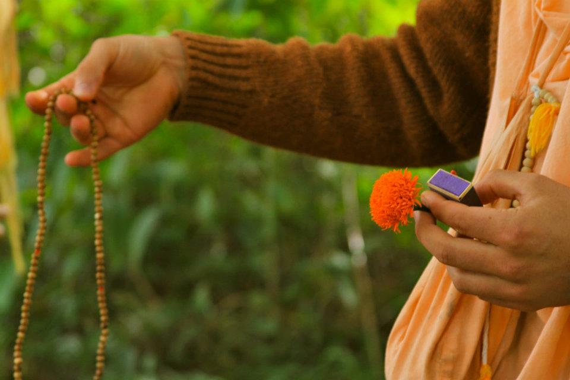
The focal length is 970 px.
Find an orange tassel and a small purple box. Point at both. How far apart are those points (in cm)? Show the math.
Orange tassel: pixel (394, 199), depth ≈ 89.2 cm
Small purple box: pixel (453, 188), depth ≈ 86.8 cm
Gap in the image plane ≈ 5.1 cm
Depth gap = 89.2 − 86.8 = 2.4 cm
Straight-line distance = √(gap in the image plane² + depth gap²) = √(5.1² + 2.4²) = 5.6 cm
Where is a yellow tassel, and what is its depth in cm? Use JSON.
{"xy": [541, 126], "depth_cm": 90.6}
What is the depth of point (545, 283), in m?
0.83
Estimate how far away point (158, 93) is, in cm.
122.5
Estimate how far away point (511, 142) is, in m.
0.93
